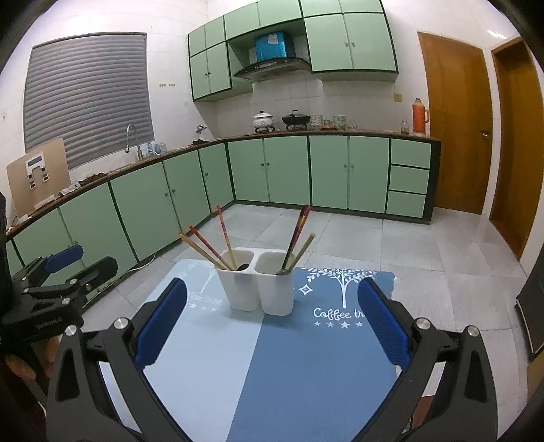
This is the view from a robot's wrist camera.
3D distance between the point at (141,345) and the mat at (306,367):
33 centimetres
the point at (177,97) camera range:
201 centimetres
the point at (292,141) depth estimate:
185 centimetres
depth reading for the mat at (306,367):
30 centimetres
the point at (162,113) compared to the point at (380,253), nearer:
the point at (380,253)
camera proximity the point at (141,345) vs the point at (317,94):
the point at (141,345)
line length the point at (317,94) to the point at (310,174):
100 centimetres
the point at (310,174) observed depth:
193 centimetres
